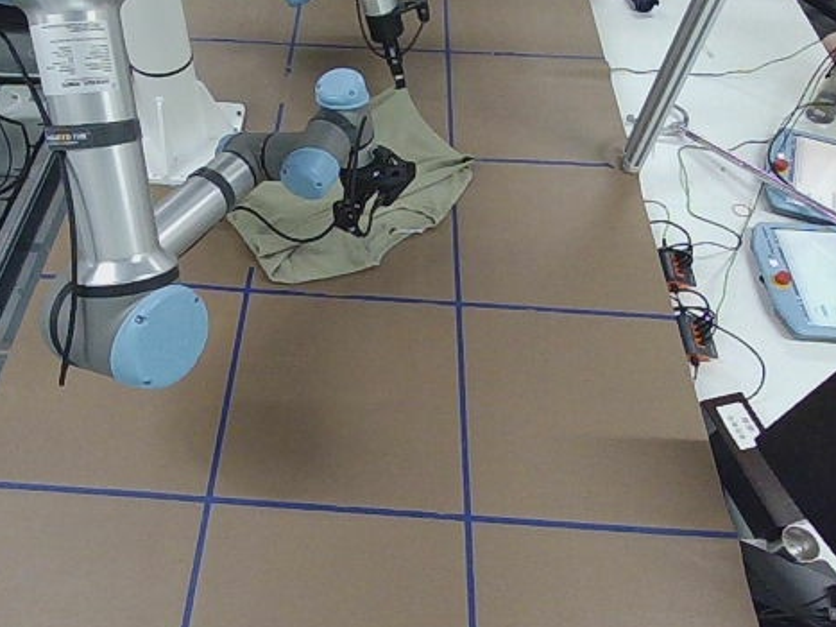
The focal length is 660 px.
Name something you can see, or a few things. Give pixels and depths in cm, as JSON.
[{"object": "white reacher grabber stick", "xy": [772, 181], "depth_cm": 152.8}]
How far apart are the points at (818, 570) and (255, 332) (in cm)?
99.0
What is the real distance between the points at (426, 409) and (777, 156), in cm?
113.7
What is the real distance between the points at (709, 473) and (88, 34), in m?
1.061
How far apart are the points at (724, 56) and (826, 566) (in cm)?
143.2
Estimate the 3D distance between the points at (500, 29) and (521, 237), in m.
0.748
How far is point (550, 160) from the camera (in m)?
1.459
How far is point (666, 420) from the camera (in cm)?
109.6
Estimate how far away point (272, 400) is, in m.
1.118
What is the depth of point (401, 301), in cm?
123.6
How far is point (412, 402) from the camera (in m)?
1.117
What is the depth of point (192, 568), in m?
0.961
